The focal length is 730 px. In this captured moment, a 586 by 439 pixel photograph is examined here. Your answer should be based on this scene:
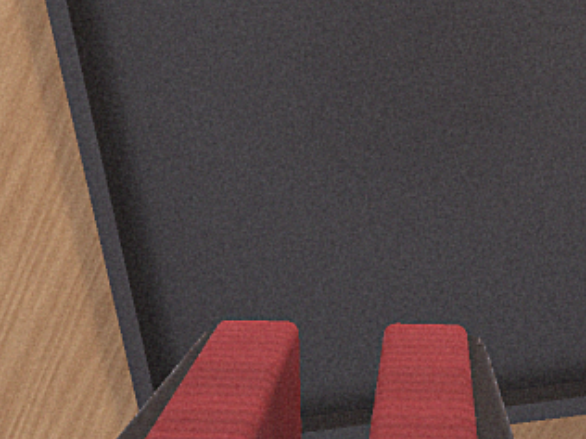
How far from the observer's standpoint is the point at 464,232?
0.25m

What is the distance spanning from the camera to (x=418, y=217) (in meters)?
0.25

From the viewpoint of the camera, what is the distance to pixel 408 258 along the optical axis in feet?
0.83

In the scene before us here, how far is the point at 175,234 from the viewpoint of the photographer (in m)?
0.26

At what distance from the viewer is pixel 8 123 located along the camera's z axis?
26.7 centimetres

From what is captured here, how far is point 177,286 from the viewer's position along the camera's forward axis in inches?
10.61

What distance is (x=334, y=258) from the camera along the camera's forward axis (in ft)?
0.84

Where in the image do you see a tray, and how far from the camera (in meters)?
(444, 26), 0.228 meters

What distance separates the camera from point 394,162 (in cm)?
24.3
